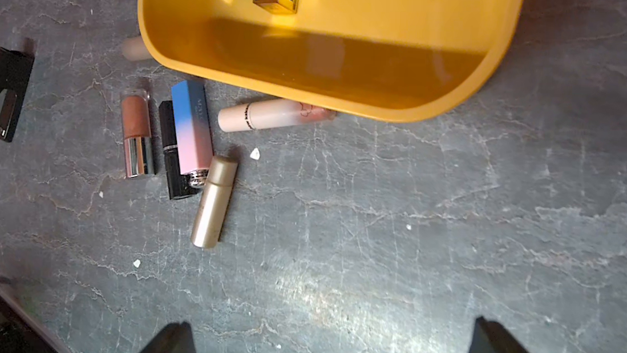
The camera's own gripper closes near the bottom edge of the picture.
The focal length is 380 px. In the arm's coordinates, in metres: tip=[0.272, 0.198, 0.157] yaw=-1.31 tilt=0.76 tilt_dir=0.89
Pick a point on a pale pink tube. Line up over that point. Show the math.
Pale pink tube: pixel (275, 112)
Where the gripper would land: (452, 253)
Error right in the image: about -0.113 m
Error up in the image: about 0.082 m
Image right, in the arm's axes = (cos(yaw), sin(yaw)) = (cos(-1.31), sin(-1.31)) = (0.258, -0.966)
Image up, in the arm's axes = (-sin(yaw), cos(yaw)) = (0.966, 0.258)
Move = error right * image right + error up * image up = -0.113 * (0.258, -0.966) + 0.082 * (0.966, 0.258) = (0.050, 0.130) m
New position = tip + move = (0.272, 0.198) + (0.050, 0.130) = (0.322, 0.328) m
Length of the move = sqrt(0.050^2 + 0.130^2) = 0.139 m
Already lined up (within 0.02 m)? 0.139 >= 0.02, so no
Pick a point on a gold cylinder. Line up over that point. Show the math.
Gold cylinder: pixel (222, 167)
Where the gripper would land: (452, 253)
Error right in the image: about -0.163 m
Error up in the image: about 0.046 m
Image right, in the arm's axes = (cos(yaw), sin(yaw)) = (cos(-1.31), sin(-1.31)) = (0.258, -0.966)
Image up, in the arm's axes = (-sin(yaw), cos(yaw)) = (0.966, 0.258)
Move = error right * image right + error up * image up = -0.163 * (0.258, -0.966) + 0.046 * (0.966, 0.258) = (0.002, 0.169) m
New position = tip + move = (0.272, 0.198) + (0.002, 0.169) = (0.274, 0.367) m
Length of the move = sqrt(0.002^2 + 0.169^2) = 0.169 m
Already lined up (within 0.02 m)? 0.169 >= 0.02, so no
